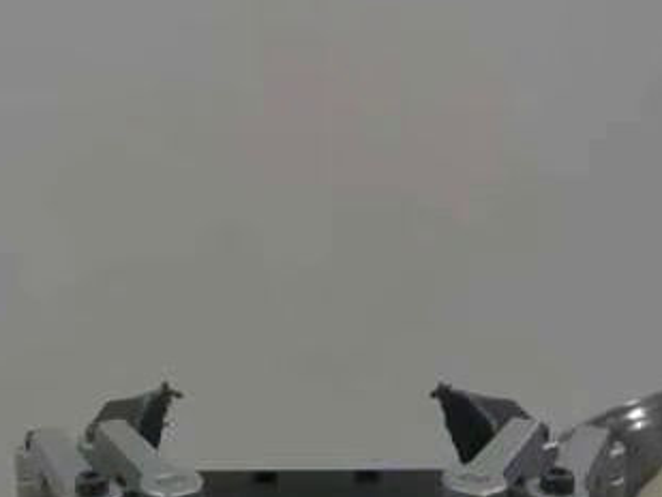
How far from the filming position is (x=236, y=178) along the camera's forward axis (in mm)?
528

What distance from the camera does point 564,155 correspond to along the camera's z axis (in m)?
0.555

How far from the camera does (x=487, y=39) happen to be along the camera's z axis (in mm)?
540

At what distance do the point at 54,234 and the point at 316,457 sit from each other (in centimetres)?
26.4

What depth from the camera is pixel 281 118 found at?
528 millimetres

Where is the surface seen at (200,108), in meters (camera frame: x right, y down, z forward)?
(-0.098, -0.105, 0.520)

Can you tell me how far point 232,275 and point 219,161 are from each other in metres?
0.086

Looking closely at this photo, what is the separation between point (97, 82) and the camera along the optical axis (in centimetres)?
50.8

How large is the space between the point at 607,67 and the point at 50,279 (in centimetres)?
44.9

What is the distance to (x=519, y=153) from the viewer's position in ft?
1.815

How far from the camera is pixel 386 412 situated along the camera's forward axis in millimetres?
561

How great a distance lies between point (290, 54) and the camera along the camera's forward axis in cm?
52.4

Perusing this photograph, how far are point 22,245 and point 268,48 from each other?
0.775 feet

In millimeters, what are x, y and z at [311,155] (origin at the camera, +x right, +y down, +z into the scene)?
(-16, -70, 534)

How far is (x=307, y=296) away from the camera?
543mm

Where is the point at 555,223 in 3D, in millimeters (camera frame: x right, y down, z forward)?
(173, -19, 564)

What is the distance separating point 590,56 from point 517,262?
16.4cm

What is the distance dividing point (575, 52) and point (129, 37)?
334 mm
